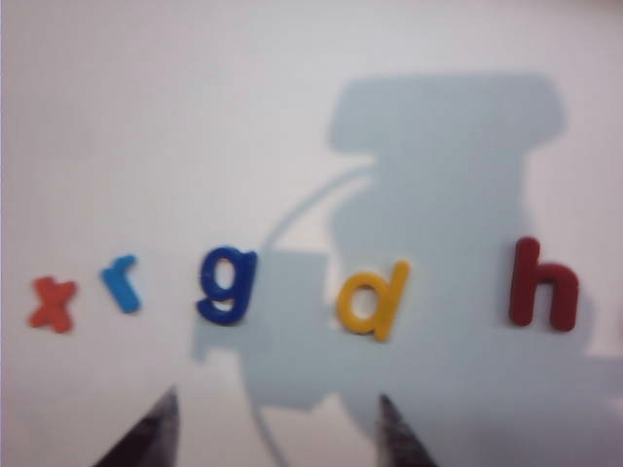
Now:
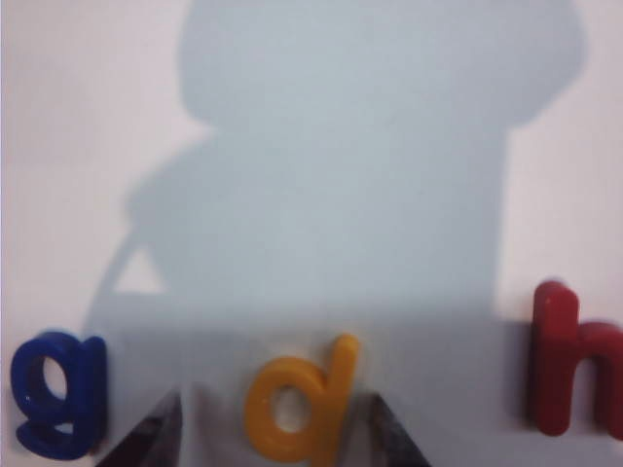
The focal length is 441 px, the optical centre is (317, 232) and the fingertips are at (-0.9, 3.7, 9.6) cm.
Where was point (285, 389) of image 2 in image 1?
[363, 289]
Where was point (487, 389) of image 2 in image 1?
[484, 299]
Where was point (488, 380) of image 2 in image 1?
[485, 294]
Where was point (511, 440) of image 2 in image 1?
[495, 331]
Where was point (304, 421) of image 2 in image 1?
[372, 310]
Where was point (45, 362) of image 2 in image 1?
[219, 264]
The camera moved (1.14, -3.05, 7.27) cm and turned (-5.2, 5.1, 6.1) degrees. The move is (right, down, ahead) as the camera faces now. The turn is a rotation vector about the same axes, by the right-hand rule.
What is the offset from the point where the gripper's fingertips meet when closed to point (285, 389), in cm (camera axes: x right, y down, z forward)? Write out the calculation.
Match in image 1: (363, 289)
Lens distortion: small
Corrected for the turn = (363, 289) rotated by (5.2, -5.1, -6.1) degrees = (327, 245)
Parallax in y = 245 - 389 = -144 px
Pixels from centre = 245 - 232 = 13 px
Depth = (focal length * move down - pixels from centre * move ahead) / parallax = (441 * (-3.05) - 13 * 7.27) / (-144) = (-1345.05 - 94.51) / (-144) = -1439.56 / (-144) = 10.0 cm
Right of the camera = (x - centre x) * depth / focal length = (285 - 317) * 10.0 / 441 = -0.7 cm
Down from the camera = (y - centre y) * depth / focal length = (389 - 232) * 10.0 / 441 = 3.6 cm
Offset = (right, down, depth) - fingertips = (-0.7, 3.6, 10.0) - (-0.9, 3.7, 9.6) = (0.2, -0.1, 0.4) cm
Between the fingers? yes
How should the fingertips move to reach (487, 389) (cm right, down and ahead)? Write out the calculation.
Match in image 1: (484, 299)
Lens distortion: small
Corrected for the turn = (484, 299) rotated by (5.2, -5.1, -6.1) degrees = (443, 242)
Parallax in y = 242 - 389 = -147 px
Pixels from centre = 242 - 232 = 10 px
Depth = (focal length * move down - pixels from centre * move ahead) / parallax = (441 * (-3.05) - 10 * 7.27) / (-147) = (-1345.05 - 72.7) / (-147) = -1417.75 / (-147) = 9.6 cm
Right of the camera = (x - centre x) * depth / focal length = (487 - 317) * 9.6 / 441 = 3.7 cm
Down from the camera = (y - centre y) * depth / focal length = (389 - 232) * 9.6 / 441 = 3.4 cm
Offset = (right, down, depth) - fingertips = (3.7, 3.4, 9.6) - (-0.9, 3.7, 9.6) = (4.6, -0.3, 0.0) cm
Between the fingers? maybe
